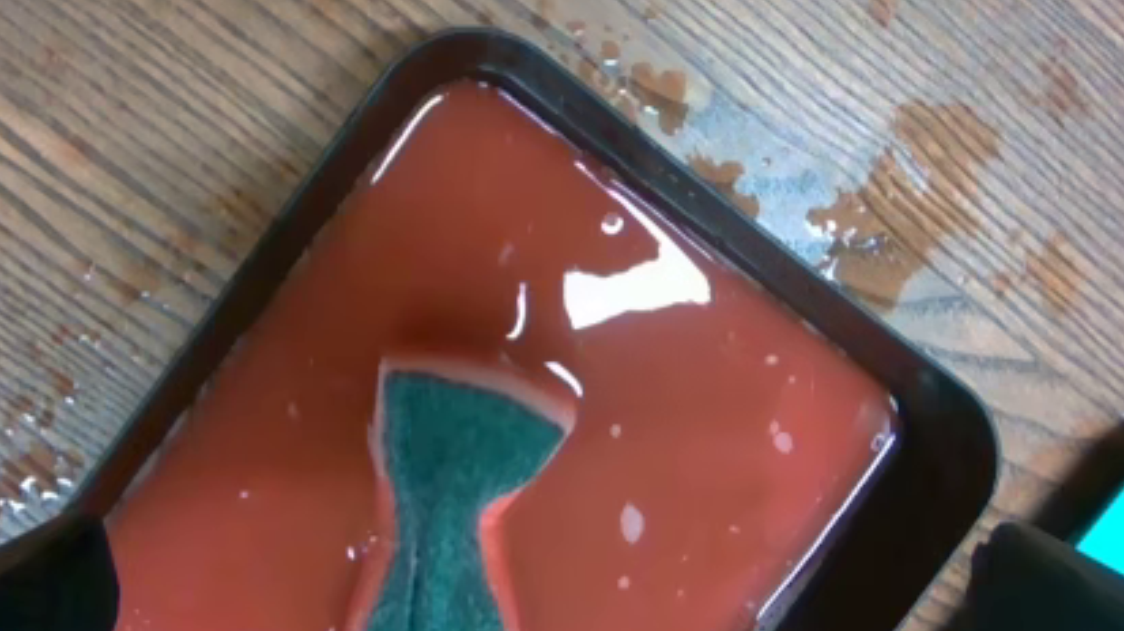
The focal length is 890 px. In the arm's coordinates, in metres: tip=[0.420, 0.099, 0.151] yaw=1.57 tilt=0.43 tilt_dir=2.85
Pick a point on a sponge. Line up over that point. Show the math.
Sponge: pixel (472, 425)
Going straight down, the gripper lands at: (468, 342)
Gap right in the image ~ 0.000 m
Gap up in the image ~ -0.017 m
Image right, in the arm's axes = (cos(yaw), sin(yaw)) = (cos(1.57), sin(1.57)) = (0.001, 1.000)
Image up, in the arm's axes = (-sin(yaw), cos(yaw)) = (-1.000, 0.001)
Move = gap right * image right + gap up * image up = 0.000 * (0.001, 1.000) + (-0.017) * (-1.000, 0.001) = (0.017, 0.000) m
Target = tip + move = (0.420, 0.099) + (0.017, 0.000) = (0.437, 0.099) m
Length of the move = sqrt(0.017**2 + 0.000**2) = 0.017 m
Already lined up (within 0.02 m)? 0.017 < 0.02, so yes
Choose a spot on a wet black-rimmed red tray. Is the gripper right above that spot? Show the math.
Wet black-rimmed red tray: pixel (864, 575)
Going straight down, the gripper lands at: (468, 342)
Gap right in the image ~ 0.114 m
Gap up in the image ~ -0.067 m
Image right, in the arm's axes = (cos(yaw), sin(yaw)) = (cos(1.57), sin(1.57)) = (0.001, 1.000)
Image up, in the arm's axes = (-sin(yaw), cos(yaw)) = (-1.000, 0.001)
Move = gap right * image right + gap up * image up = 0.114 * (0.001, 1.000) + (-0.067) * (-1.000, 0.001) = (0.067, 0.114) m
Target = tip + move = (0.420, 0.099) + (0.067, 0.114) = (0.487, 0.213) m
Length of the move = sqrt(0.067**2 + 0.114**2) = 0.132 m
Lined up (within 0.02 m)? 0.132 >= 0.02, so no
